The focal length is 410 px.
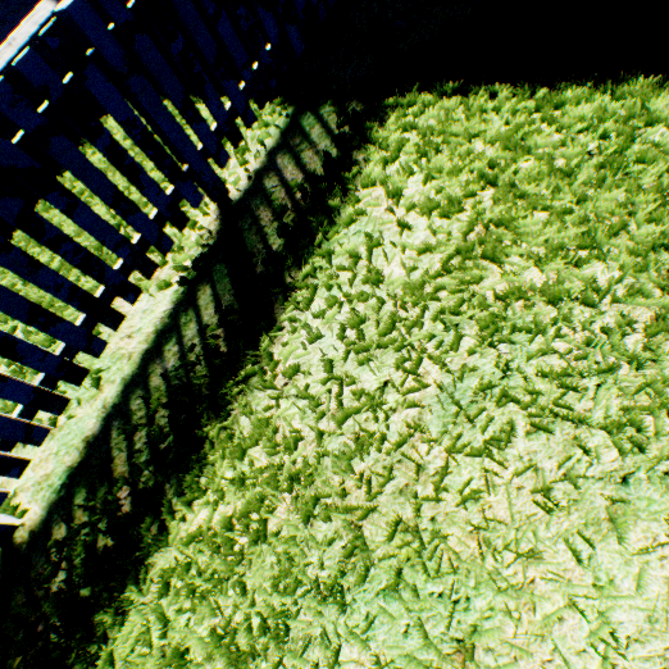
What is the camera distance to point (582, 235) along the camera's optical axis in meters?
2.02

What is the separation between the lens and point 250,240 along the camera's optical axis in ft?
9.36

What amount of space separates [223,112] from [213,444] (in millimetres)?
2316

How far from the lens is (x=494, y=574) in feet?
5.02

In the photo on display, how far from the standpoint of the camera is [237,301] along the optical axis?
264cm

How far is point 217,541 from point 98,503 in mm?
896

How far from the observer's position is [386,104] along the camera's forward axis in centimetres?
291

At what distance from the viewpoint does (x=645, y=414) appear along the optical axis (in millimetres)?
1626

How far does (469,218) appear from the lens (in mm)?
2208

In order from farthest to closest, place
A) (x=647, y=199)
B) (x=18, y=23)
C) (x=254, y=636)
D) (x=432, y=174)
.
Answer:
(x=18, y=23) > (x=432, y=174) > (x=647, y=199) > (x=254, y=636)

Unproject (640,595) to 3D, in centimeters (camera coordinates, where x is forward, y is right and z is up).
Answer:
(138, 99, -85)

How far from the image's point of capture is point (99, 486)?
2.37 m

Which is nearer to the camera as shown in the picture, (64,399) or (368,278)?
(368,278)

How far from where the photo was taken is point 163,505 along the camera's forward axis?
214 centimetres

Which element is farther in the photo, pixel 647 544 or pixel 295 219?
pixel 295 219

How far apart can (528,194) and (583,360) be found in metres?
0.93

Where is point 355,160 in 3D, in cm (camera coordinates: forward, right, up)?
(283, 14, 119)

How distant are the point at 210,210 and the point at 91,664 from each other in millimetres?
2857

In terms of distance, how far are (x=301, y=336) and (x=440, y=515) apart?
1.15 metres

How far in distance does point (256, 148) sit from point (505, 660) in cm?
346

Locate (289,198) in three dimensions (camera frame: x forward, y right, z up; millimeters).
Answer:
(2907, -330, 968)

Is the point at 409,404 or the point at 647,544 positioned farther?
the point at 409,404

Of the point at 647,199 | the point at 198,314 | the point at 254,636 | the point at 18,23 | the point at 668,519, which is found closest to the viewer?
the point at 668,519
